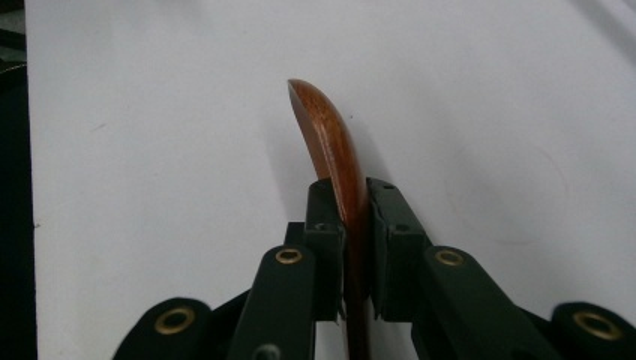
**Please identify which of point (x=549, y=213) and point (x=81, y=161) is nearest the camera.**
point (x=549, y=213)

**distance from camera to point (x=107, y=236), in cm?**
approx. 12 centimeters

**Where along the depth axis is point (x=519, y=108), counting from the camera, in cm?**
approx. 12 centimeters

**At what distance from the camera does point (x=183, y=102) appear, in cm?**
approx. 14 centimeters

**Checking: how far is point (x=482, y=179) from my camera right now, in cm?**
approx. 11 centimeters

**What distance separates point (x=156, y=248) from the camera, in cm?**
approx. 12 centimeters

